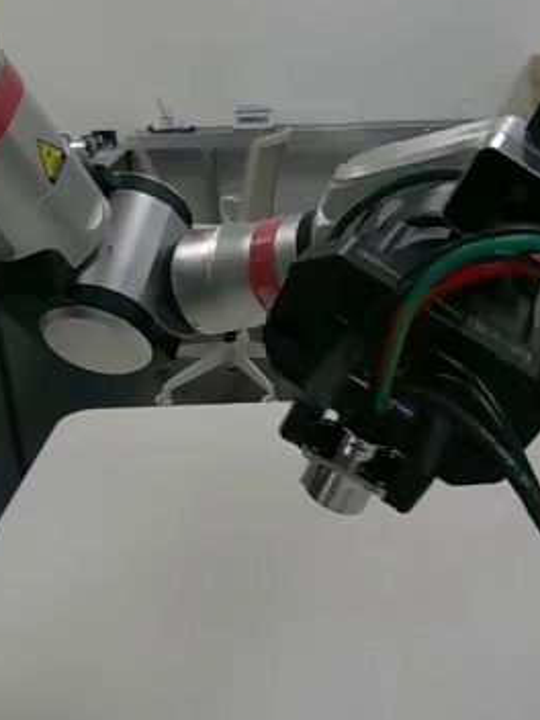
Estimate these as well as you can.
Input: Tell me the distance between point x=117, y=232 and point x=52, y=215. Give it in mm.
Output: 44 mm
Input: Tell me the distance between point x=481, y=661 and point x=311, y=21. Give it in mm.
Output: 4424 mm
Input: Tell me the distance between point x=271, y=631 and point x=493, y=489. Give it in mm.
Output: 369 mm
Input: Estimate how far from the lens point x=127, y=436 is. Give it in mm.
Output: 1201 mm
